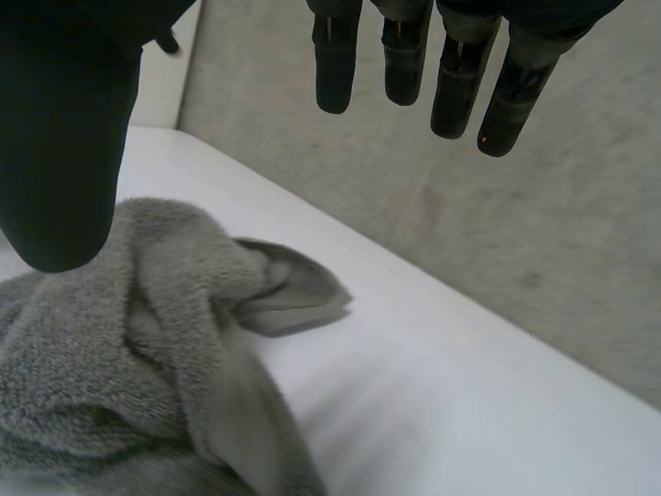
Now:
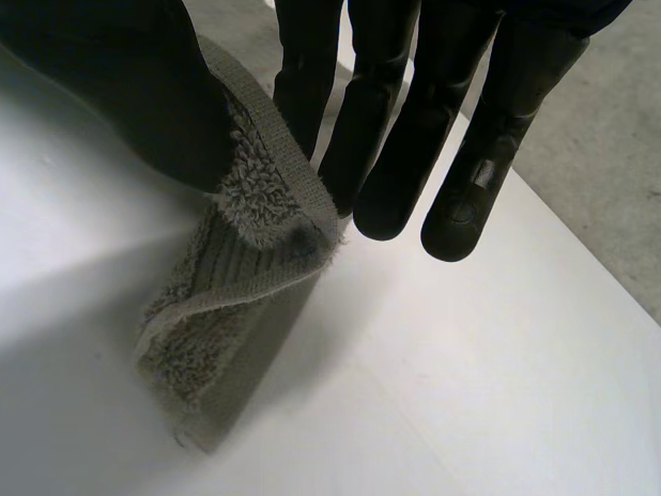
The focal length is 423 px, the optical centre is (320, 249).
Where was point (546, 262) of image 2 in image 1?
[627, 459]
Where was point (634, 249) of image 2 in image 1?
out of view
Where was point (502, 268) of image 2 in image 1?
[580, 494]
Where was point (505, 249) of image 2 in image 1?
[573, 462]
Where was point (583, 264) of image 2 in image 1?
out of view
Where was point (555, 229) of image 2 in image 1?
[618, 403]
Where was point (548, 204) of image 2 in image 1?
[596, 372]
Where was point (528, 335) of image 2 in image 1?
out of view
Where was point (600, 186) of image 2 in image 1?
[645, 343]
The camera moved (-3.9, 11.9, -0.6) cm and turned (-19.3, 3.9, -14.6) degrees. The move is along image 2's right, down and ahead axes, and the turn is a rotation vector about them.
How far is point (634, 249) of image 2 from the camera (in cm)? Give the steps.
Same point in image 1: out of view, so can't triangulate
Depth by eye ≈ 59.0 cm
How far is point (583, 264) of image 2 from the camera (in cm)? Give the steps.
Same point in image 1: out of view, so can't triangulate
Depth by eye ≈ 59.0 cm
